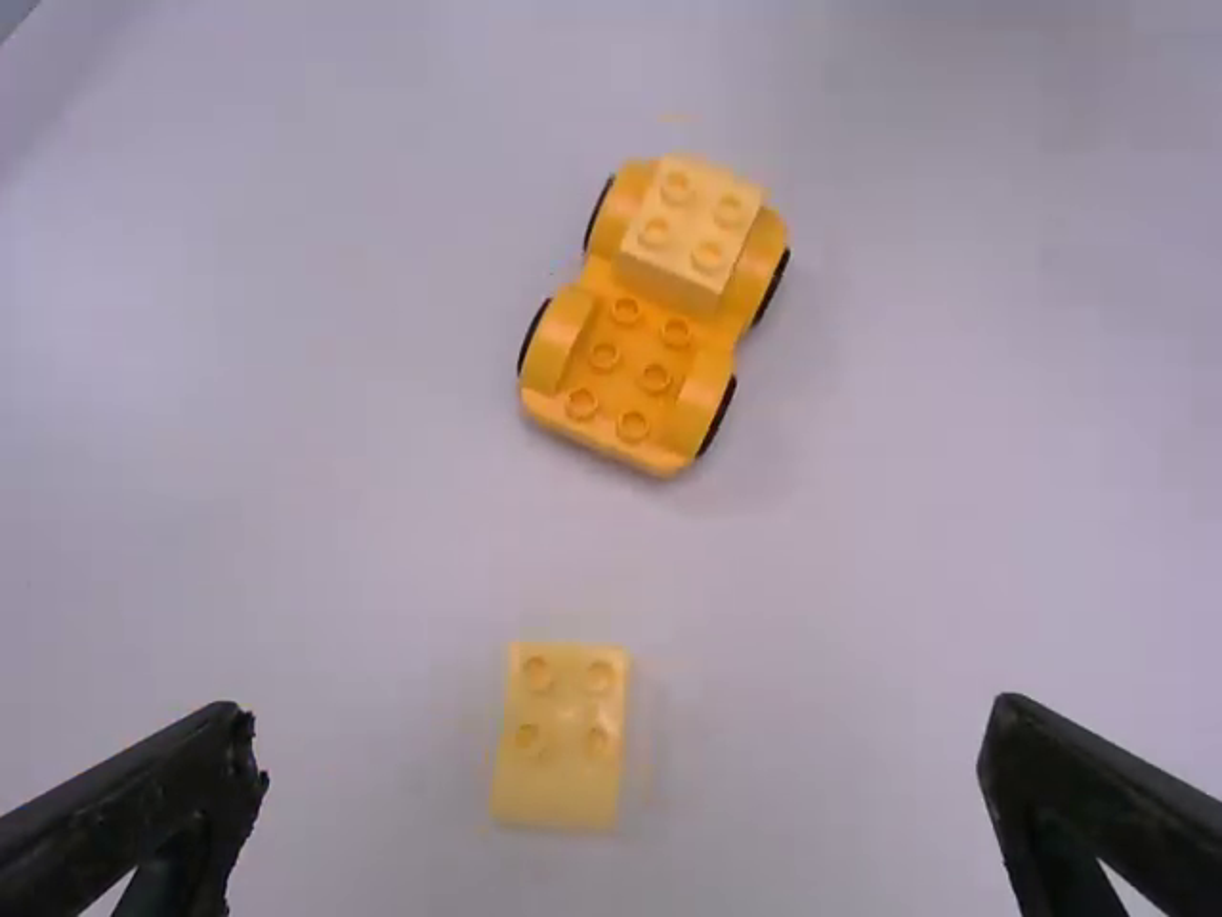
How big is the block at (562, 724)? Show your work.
True span ~ 4.6 cm
Edges: (551, 827), (572, 645)
Apparent span = sqrt((572 - 551)**2 + (827 - 645)**2) = 183 px
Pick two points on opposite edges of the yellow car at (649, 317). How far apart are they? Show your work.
True span ~ 8.9 cm
Edges: (592, 448), (717, 167)
Apparent span = sqrt((717 - 592)**2 + (448 - 167)**2) = 308 px
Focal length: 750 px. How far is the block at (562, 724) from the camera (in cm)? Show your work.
Distance = focal length * true span / apparent span = 750 * 4.6 / 183 = 18.9 cm
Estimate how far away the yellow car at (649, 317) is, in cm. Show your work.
Distance = focal length * true span / apparent span = 750 * 8.9 / 308 = 21.7 cm
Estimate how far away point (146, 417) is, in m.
0.223
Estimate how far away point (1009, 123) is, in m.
0.279
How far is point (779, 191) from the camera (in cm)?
26.3
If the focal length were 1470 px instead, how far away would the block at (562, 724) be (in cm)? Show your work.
Distance = focal length * true span / apparent span = 1470 * 4.6 / 183 = 37.0 cm
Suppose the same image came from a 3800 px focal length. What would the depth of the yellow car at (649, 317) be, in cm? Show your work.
Distance = focal length * true span / apparent span = 3800 * 8.9 / 308 = 109.8 cm
